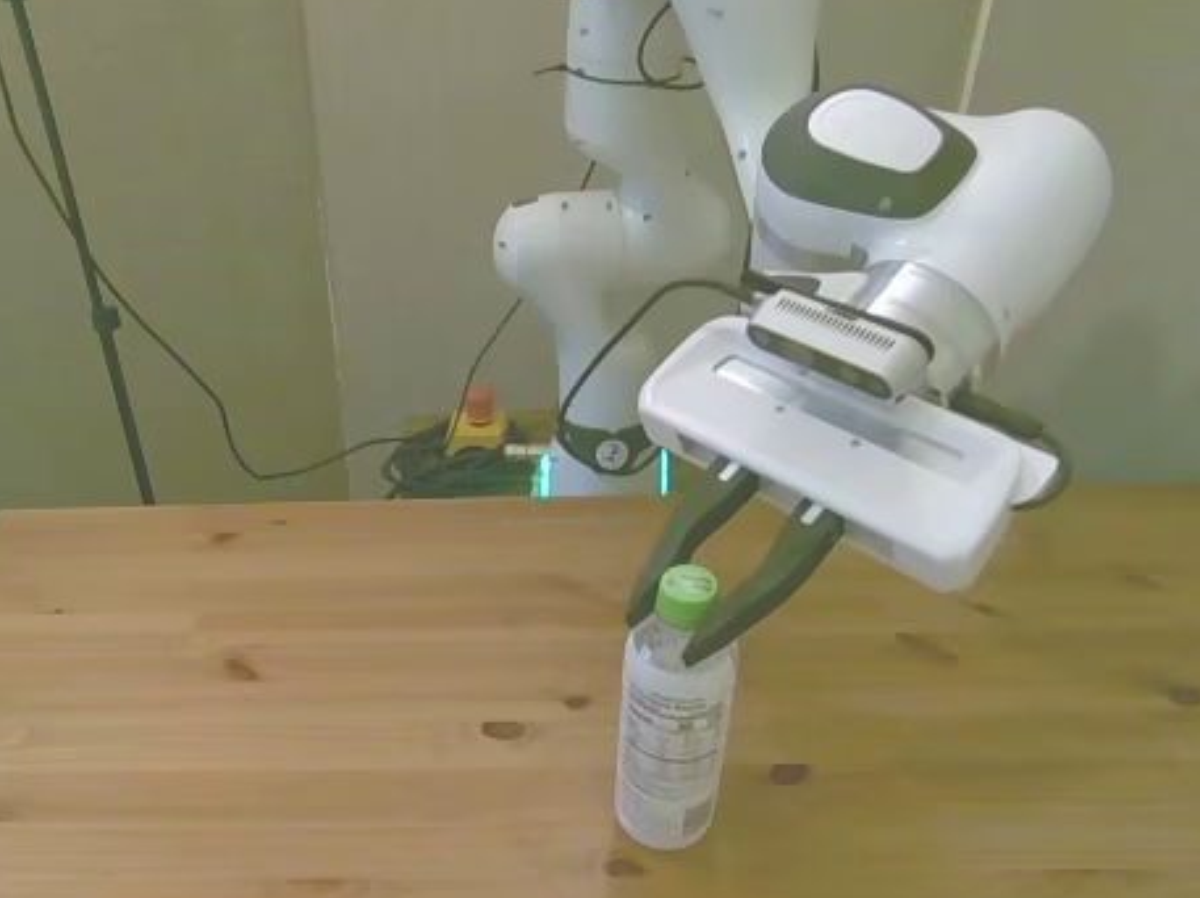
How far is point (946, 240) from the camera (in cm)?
51.6
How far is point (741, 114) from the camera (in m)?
0.70
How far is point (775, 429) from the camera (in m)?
0.53
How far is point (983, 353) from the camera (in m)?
0.51
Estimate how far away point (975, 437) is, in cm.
48.1
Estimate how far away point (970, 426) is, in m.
0.48
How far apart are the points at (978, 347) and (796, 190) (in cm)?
12.7
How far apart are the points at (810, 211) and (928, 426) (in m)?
0.14
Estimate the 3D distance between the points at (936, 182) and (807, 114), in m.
0.08
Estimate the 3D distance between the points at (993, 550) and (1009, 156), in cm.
21.2
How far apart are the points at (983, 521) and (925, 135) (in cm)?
21.0
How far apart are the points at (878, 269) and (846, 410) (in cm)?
7.7
